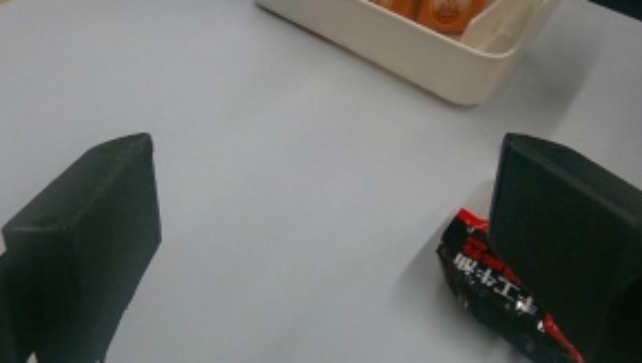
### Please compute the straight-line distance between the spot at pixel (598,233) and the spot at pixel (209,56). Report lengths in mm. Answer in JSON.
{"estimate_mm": 324}

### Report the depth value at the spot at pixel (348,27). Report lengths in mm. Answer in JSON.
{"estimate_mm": 360}

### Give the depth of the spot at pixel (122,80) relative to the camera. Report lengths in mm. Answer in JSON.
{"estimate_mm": 326}

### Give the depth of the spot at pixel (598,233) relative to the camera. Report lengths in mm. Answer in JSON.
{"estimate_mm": 81}

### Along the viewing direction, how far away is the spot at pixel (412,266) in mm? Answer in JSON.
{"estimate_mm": 264}

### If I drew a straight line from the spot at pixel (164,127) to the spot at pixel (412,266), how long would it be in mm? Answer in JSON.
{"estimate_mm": 175}

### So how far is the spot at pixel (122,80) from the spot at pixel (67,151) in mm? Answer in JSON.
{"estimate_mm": 72}

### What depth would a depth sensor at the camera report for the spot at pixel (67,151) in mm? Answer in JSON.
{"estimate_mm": 279}

